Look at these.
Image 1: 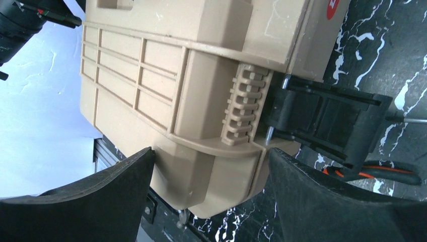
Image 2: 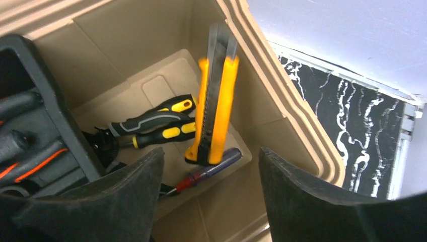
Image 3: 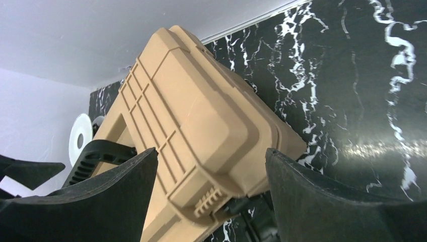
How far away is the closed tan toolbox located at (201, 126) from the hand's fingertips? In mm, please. 64
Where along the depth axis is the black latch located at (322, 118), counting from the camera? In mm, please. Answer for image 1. 132
